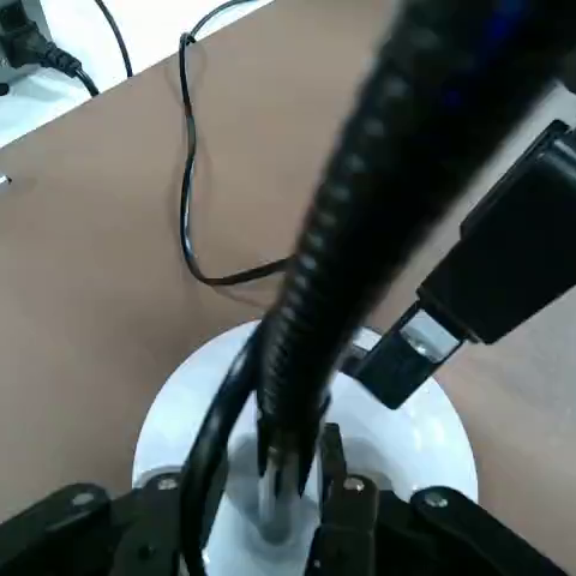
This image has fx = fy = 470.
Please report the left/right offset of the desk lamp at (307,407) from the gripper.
The lateral move that lines the hand up with the desk lamp at (307,407) is 11 millimetres to the right.
